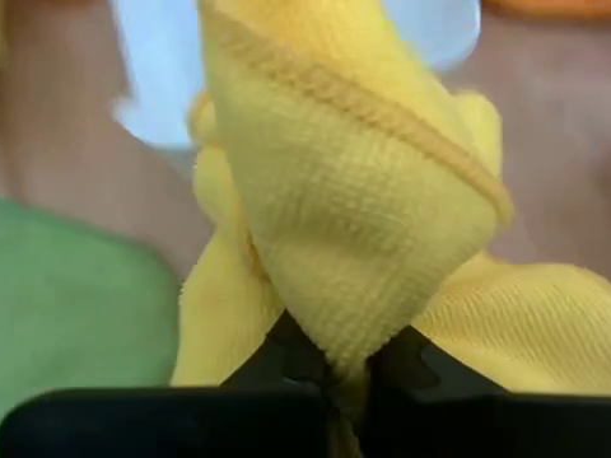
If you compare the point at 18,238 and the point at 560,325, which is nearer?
the point at 560,325

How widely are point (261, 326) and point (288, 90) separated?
51 millimetres

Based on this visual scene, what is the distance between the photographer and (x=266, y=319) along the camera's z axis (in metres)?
0.09

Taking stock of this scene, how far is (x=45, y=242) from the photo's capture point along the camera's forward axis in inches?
8.07

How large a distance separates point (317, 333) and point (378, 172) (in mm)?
31

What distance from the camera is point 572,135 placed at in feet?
0.75

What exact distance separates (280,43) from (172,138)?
81mm

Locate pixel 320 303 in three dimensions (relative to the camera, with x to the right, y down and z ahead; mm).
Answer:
(3, 14, 77)

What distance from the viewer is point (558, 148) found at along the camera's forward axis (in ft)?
0.74

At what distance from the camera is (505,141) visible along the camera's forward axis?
0.747 ft

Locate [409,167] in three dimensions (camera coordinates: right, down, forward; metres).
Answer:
(0.018, -0.011, 0.073)

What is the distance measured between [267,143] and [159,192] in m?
0.16

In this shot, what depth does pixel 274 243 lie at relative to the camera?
0.265ft

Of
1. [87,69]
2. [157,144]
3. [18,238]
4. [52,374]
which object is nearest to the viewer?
[157,144]

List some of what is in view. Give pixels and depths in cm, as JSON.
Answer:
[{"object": "yellow towel", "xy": [331, 323], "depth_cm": 7.6}]

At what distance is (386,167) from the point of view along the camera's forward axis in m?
0.07

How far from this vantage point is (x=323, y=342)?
73 millimetres

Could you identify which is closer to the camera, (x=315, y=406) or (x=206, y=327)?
(x=315, y=406)
